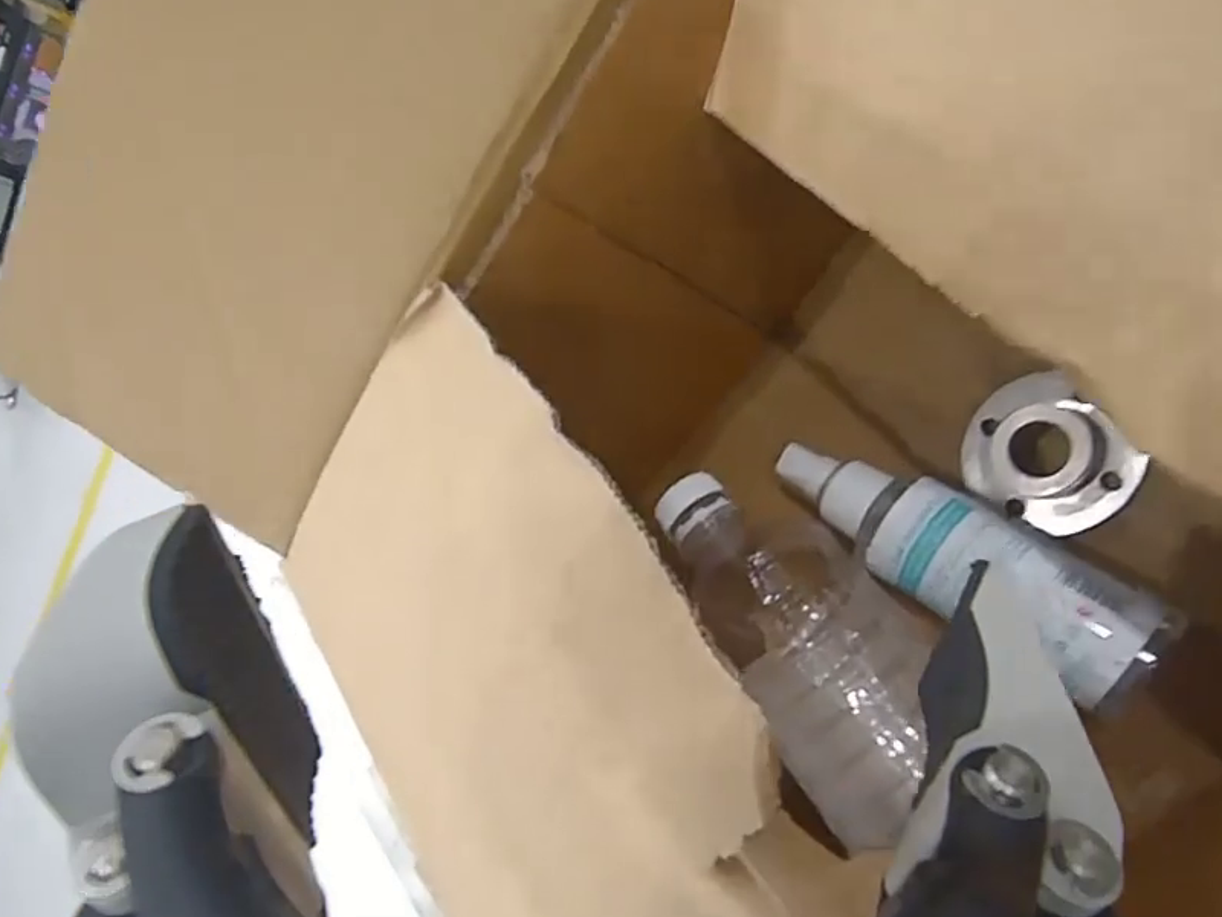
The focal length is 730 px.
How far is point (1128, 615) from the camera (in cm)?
20.7
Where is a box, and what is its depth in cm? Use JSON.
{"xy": [498, 0], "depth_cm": 18.3}
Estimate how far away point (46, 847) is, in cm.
248.5
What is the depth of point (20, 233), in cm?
22.4
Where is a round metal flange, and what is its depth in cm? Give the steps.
Pixel: (1042, 454)
Edges: (986, 402), (1106, 517)
Apparent span = √((1106 - 986)² + (517 - 402)²) = 166 px
Physical span ≈ 5.4 cm
Distance = focal length × physical span / apparent span = 730 × 5.4 / 166 = 23.7 cm
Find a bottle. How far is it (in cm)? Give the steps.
Pixel: (920, 532)
Edges: (789, 445), (1151, 673)
Apparent span = √((1151 - 789)² + (673 - 445)²) = 428 px
Physical span ≈ 14.6 cm
Distance = focal length × physical span / apparent span = 730 × 14.6 / 428 = 24.9 cm
